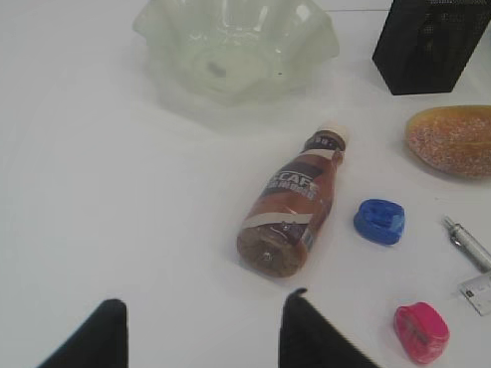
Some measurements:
Move the bread, not the camera: which way, horizontally, gets it centred in the image? left
Is the bottle sitting left or right of the bread in the photo? left
vertically in the picture, does the bottle go down or up to reach the bread? up
